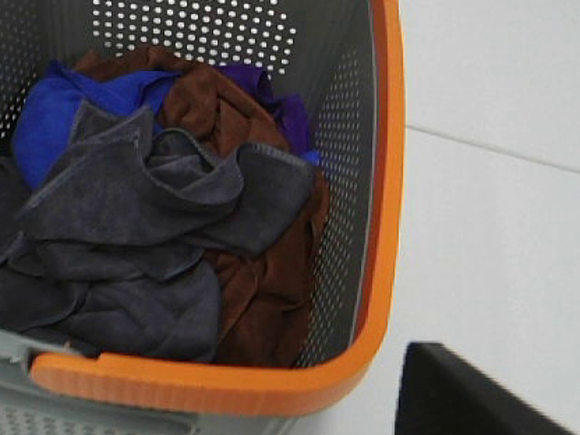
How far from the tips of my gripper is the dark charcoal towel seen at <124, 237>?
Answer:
The dark charcoal towel seen at <124, 237> is located 30.6 cm from the end effector's fingertips.
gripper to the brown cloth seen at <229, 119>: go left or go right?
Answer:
Relative to the gripper, the brown cloth seen at <229, 119> is on the right.
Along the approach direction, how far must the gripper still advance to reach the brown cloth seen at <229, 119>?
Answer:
To be level with the brown cloth seen at <229, 119>, the gripper must still advance 42.2 cm.
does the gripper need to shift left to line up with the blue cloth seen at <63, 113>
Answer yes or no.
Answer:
Yes.
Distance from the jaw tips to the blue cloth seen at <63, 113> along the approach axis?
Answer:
Counting only the direction the gripper points, the blue cloth seen at <63, 113> is ahead of the jaw tips by 40.0 cm.
